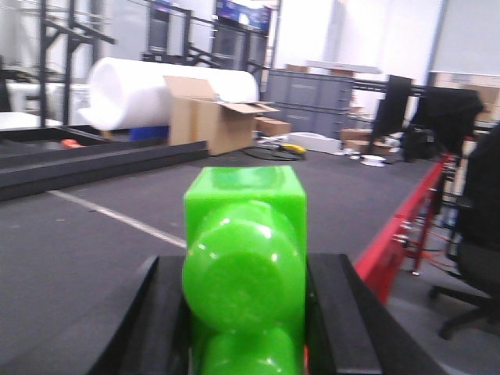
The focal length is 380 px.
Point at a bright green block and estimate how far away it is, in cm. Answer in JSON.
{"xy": [244, 275], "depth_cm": 8.5}
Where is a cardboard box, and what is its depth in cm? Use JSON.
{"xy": [224, 124], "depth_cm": 180.2}
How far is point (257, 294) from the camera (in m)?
0.087
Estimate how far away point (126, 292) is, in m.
0.096
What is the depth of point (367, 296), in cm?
9.6
